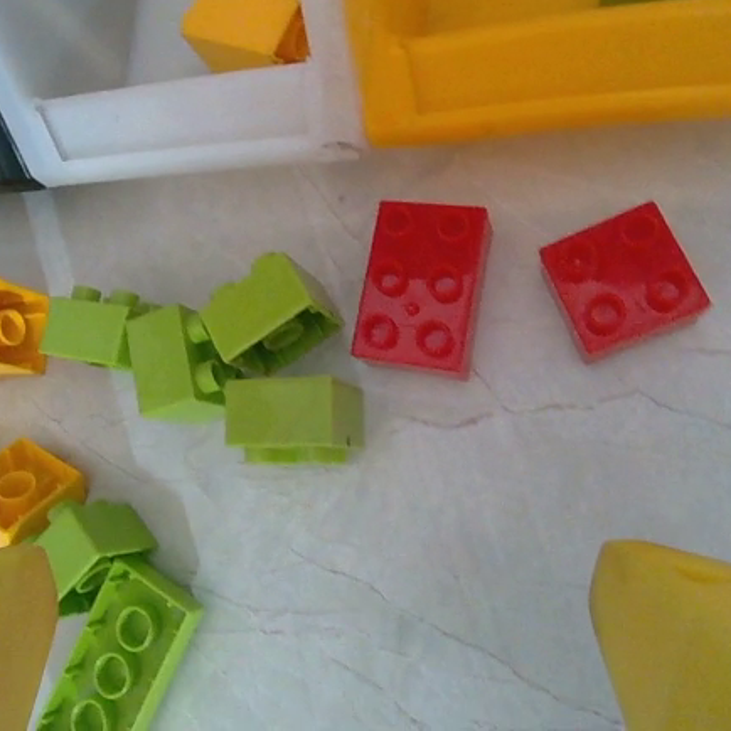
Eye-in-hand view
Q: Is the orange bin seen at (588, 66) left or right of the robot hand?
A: I'd say right.
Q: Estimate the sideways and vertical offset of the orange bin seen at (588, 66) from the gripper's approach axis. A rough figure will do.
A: You'd move 7 cm to the right and 6 cm up.
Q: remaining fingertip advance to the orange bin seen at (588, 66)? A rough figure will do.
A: I'd say 11 cm.
